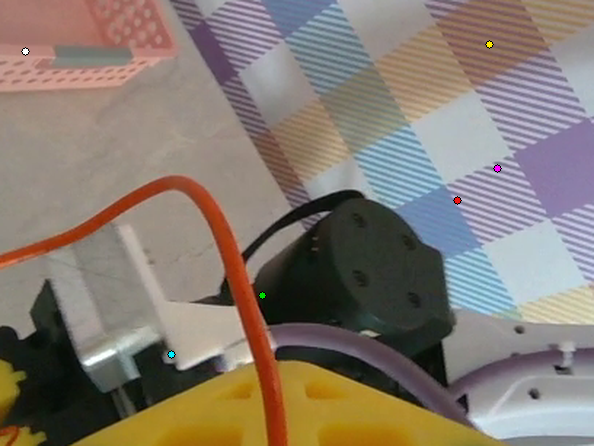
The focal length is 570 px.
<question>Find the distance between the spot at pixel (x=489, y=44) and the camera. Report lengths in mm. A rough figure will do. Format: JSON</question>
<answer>{"estimate_mm": 627}</answer>
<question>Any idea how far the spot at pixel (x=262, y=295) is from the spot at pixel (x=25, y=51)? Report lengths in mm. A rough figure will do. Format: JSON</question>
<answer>{"estimate_mm": 279}</answer>
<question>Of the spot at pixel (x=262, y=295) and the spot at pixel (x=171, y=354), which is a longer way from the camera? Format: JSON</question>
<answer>{"estimate": "spot at pixel (x=262, y=295)"}</answer>
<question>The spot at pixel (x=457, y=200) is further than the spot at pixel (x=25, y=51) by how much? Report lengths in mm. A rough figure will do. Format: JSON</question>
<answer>{"estimate_mm": 316}</answer>
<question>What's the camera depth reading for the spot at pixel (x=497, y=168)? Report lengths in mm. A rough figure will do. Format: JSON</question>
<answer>{"estimate_mm": 675}</answer>
